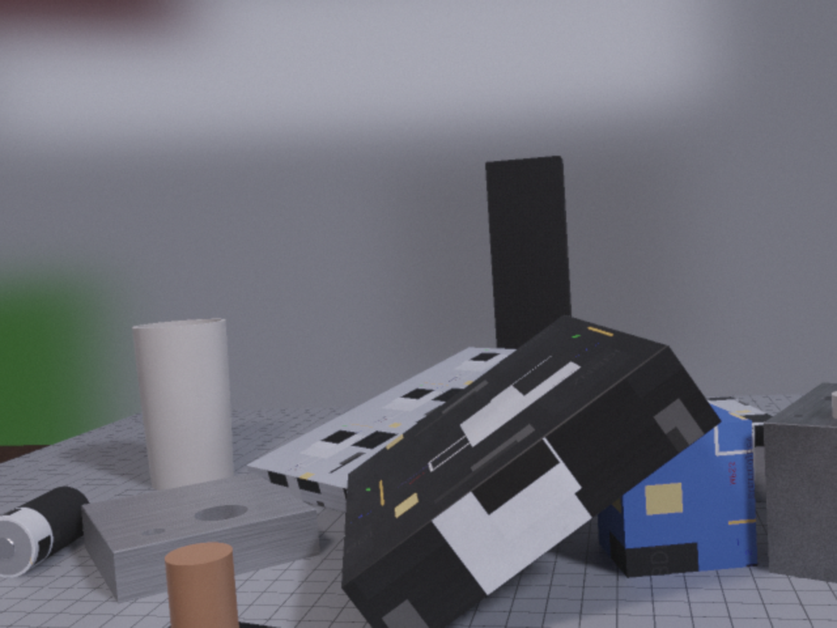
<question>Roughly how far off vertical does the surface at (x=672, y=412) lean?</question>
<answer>0°</answer>
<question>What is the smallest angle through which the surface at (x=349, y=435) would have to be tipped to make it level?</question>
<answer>13°</answer>
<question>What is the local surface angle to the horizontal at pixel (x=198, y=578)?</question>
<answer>90°</answer>
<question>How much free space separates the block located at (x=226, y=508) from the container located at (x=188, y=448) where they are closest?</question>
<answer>83 mm</answer>
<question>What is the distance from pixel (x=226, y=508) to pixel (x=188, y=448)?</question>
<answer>146 mm</answer>
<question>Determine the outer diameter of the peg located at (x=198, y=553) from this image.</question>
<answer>22 mm</answer>
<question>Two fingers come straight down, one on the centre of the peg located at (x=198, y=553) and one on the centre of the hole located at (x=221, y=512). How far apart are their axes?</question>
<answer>178 mm</answer>
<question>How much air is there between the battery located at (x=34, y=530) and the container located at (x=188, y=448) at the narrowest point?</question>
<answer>102 mm</answer>
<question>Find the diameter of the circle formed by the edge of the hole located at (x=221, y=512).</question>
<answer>28 mm</answer>
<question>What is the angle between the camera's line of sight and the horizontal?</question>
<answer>4°</answer>
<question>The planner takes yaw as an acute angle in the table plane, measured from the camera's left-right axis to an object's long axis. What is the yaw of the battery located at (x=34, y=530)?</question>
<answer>82°</answer>
